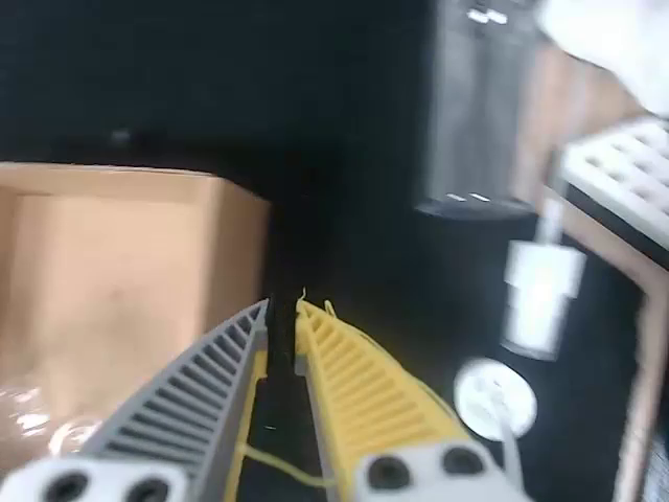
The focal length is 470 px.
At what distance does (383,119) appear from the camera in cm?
22.3

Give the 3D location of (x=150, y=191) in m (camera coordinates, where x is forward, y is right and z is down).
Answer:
(0.236, -0.085, -0.026)

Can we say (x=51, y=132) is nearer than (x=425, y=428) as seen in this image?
No

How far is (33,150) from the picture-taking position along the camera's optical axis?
0.947 feet

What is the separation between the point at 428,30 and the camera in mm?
222

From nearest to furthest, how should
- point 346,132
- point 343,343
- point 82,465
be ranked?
point 82,465 → point 343,343 → point 346,132

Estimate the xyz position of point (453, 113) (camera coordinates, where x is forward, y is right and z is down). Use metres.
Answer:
(0.213, 0.059, -0.059)

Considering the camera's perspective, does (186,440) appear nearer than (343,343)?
Yes

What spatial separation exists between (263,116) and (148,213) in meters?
0.082

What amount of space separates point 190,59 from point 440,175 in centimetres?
15.5

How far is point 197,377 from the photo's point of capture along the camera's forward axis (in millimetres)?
100

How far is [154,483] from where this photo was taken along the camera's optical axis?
70mm

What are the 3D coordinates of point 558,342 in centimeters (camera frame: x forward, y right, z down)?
(19.1, 9.5, 3.9)

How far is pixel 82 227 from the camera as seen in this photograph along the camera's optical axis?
0.272 meters

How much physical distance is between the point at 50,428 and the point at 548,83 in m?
0.302

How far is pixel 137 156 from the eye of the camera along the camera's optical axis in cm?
26.4

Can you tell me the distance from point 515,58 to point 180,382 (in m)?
0.193

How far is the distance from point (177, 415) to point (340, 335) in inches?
1.75

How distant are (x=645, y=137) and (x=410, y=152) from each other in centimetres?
9.0

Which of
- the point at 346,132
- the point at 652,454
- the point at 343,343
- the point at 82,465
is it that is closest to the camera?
the point at 82,465

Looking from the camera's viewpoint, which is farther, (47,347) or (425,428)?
(47,347)

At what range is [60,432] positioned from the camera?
25.8 cm

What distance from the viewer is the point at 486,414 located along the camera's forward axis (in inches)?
7.53
